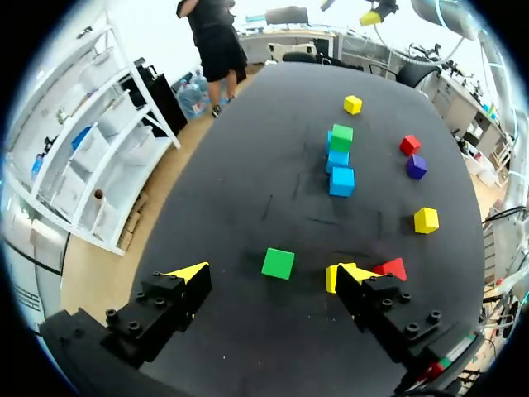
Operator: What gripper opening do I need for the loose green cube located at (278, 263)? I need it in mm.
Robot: 31mm.
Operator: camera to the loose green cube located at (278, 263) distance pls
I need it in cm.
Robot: 17.8cm.
